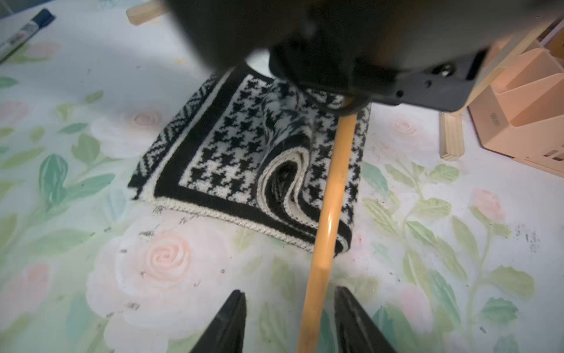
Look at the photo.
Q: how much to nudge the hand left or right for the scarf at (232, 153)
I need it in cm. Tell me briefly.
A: The left/right gap between the gripper fingers and the scarf at (232, 153) measures 6.2 cm left.
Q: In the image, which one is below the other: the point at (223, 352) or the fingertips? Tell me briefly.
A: The point at (223, 352) appears below the fingertips in the image.
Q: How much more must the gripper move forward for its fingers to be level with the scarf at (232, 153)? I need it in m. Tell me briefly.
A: The axial distance from the jaws to the scarf at (232, 153) is 0.156 m.
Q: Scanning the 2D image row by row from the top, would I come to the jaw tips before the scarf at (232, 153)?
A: No.
